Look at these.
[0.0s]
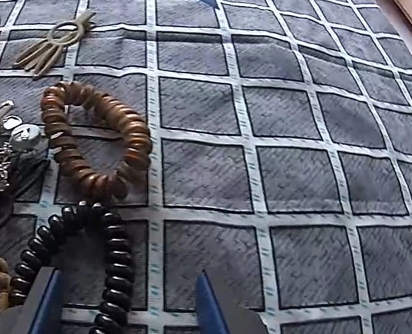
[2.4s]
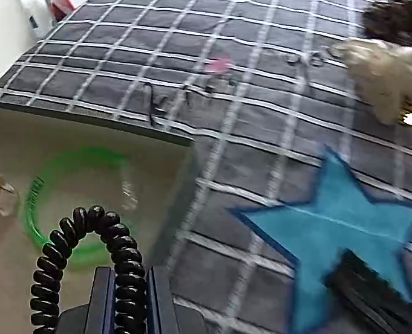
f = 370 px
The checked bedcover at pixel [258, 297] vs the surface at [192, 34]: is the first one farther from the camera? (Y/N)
N
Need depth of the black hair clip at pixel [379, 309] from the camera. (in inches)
approximately 7.2 in
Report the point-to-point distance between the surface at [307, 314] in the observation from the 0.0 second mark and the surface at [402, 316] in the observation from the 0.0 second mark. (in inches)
approximately 2.0 in
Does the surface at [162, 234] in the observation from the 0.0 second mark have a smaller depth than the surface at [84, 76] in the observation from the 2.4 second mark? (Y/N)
Y
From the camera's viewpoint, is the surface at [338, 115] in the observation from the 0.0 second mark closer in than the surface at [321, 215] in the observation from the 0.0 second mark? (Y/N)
N
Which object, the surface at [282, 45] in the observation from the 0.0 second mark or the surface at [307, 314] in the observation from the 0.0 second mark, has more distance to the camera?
the surface at [282, 45] in the observation from the 0.0 second mark
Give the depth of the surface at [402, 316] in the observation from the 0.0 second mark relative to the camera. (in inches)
approximately 5.5 in
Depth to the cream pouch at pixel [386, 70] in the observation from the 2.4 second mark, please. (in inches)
approximately 9.6 in
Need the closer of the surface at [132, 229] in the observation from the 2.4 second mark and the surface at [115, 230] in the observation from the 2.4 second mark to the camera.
the surface at [115, 230] in the observation from the 2.4 second mark
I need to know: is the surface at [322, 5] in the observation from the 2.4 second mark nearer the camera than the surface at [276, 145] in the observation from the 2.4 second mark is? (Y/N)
N
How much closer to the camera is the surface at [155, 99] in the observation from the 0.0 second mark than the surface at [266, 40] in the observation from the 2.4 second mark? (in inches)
6.2 in
